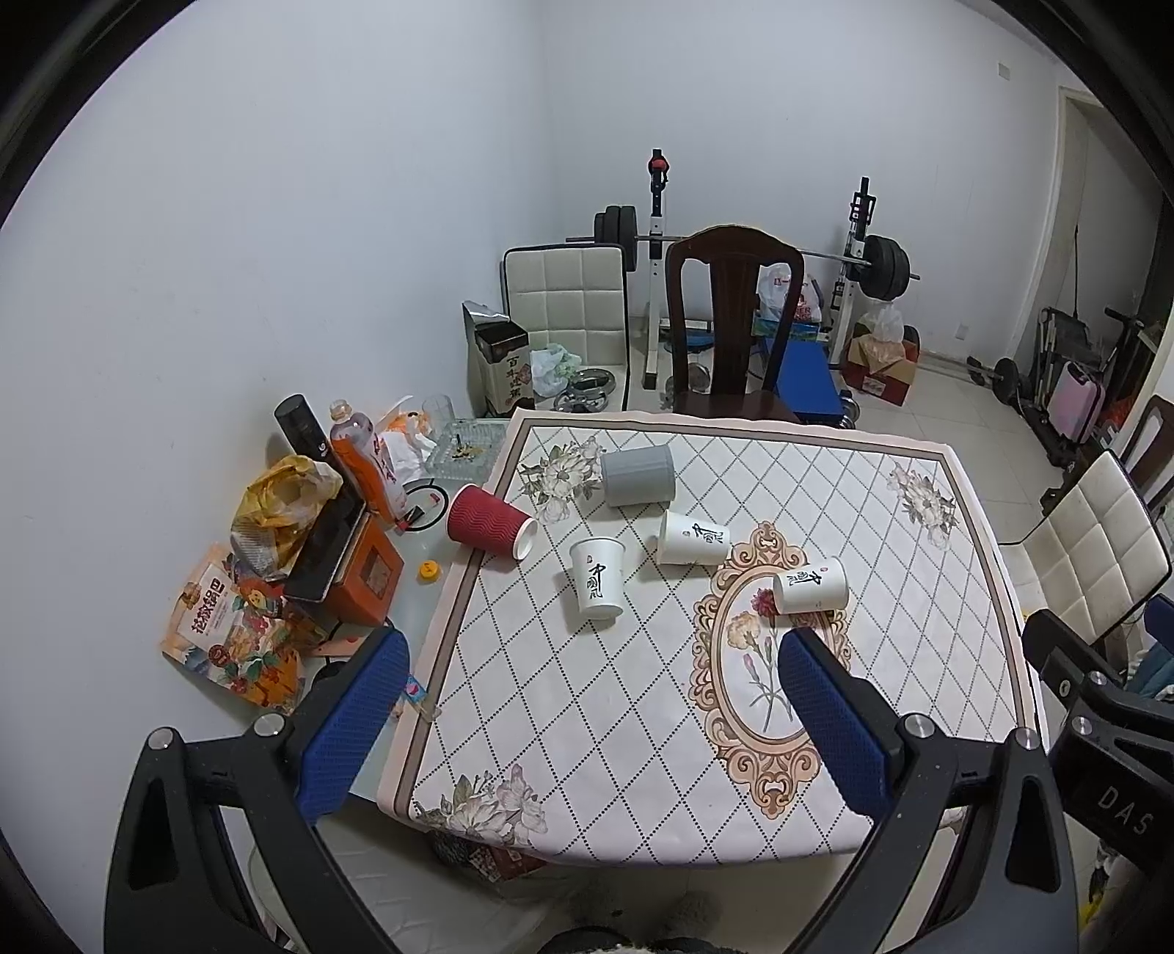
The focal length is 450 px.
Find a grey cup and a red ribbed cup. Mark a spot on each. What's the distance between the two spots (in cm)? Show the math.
Grey cup: pixel (636, 475), depth ≈ 60.2 cm
Red ribbed cup: pixel (489, 523), depth ≈ 56.7 cm
Offset in the image plane ≈ 20.0 cm
Depth offset = 60.2 − 56.7 = 3.5 cm
Straight-line distance = √(offset in the image plane² + depth offset²) = √(20.0² + 3.5²) = 20.3 cm
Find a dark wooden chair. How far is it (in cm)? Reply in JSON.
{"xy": [731, 323], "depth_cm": 117.9}
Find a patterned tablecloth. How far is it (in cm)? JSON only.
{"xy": [602, 704], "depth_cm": 46.0}
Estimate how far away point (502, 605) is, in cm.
55.5
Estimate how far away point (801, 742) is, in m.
0.402
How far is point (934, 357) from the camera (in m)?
2.040
